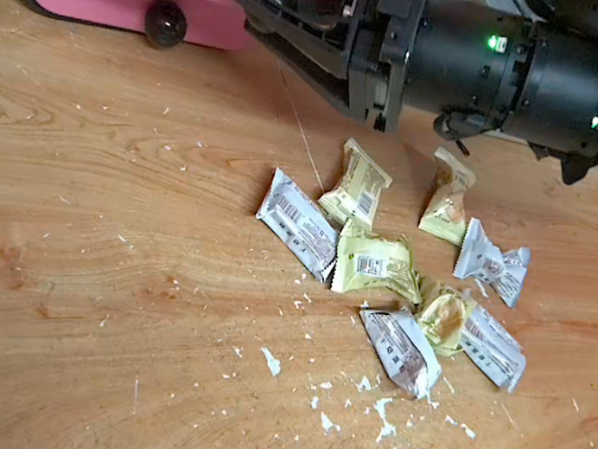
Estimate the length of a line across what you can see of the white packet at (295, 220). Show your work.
Physical size: about 6.8 cm
Opposite edges: (268, 192), (335, 260)
Apparent size = sqrt((335 - 268)^2 + (260 - 192)^2) = 95 px
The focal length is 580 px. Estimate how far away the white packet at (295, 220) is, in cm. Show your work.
Distance = focal length * physical size / apparent size = 580 * 6.8 / 95 = 41.5 cm
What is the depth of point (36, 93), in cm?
36.8
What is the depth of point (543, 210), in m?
0.68
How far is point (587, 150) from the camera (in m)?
0.28
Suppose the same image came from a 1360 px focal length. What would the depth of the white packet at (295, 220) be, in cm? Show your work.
Distance = focal length * physical size / apparent size = 1360 * 6.8 / 95 = 97.3 cm
